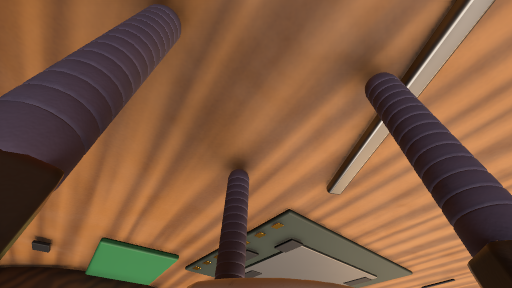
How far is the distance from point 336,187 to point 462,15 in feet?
0.44

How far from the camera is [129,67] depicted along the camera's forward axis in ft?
0.20

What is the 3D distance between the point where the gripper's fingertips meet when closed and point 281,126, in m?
0.03

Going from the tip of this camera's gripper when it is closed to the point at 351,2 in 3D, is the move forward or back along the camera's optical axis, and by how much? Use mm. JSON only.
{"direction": "back", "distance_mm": 33}

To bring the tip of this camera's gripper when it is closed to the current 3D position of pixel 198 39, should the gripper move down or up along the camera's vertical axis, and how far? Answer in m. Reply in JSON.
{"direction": "up", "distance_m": 0.031}

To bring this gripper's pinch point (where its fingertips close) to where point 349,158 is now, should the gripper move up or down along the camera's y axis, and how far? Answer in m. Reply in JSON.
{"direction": "down", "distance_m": 0.036}

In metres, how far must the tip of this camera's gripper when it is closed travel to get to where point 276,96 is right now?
0.01

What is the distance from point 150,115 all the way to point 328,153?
0.13 metres

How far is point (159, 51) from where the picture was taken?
8.0 cm

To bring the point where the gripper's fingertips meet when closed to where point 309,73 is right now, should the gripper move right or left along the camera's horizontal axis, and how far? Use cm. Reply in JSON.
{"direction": "right", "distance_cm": 2.7}

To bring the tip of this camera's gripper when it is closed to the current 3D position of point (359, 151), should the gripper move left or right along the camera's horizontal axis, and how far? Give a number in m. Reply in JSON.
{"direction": "right", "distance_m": 0.071}

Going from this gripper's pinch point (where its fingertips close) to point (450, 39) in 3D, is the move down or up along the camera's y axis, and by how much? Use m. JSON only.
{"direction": "up", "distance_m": 0.027}

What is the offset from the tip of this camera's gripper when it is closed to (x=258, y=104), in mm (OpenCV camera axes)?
(-3, -1, 5)

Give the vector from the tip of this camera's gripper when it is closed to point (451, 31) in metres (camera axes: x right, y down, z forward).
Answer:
(0.090, -0.030, -0.032)

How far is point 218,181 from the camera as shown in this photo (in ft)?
0.65

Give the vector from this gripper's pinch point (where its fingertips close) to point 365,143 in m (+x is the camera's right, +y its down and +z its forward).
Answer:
(0.073, 0.024, 0.018)

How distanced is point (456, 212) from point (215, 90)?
123 millimetres

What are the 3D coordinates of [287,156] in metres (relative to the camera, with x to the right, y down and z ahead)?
(0.025, 0.010, 0.177)

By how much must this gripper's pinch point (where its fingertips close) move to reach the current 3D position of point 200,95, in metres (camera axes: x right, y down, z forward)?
(-0.039, -0.006, 0.001)

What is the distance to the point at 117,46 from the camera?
0.206 feet
